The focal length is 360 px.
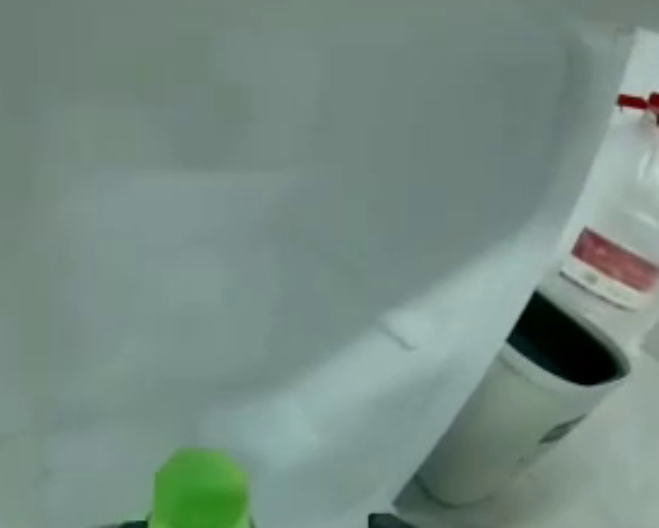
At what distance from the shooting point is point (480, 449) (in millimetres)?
312

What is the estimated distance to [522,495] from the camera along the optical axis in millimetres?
374

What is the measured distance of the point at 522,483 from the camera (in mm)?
388

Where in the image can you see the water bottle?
(640, 209)

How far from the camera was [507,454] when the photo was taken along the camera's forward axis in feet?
1.009

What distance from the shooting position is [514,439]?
0.301m

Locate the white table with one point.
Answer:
(86, 102)

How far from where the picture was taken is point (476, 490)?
327 mm

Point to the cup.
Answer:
(199, 524)
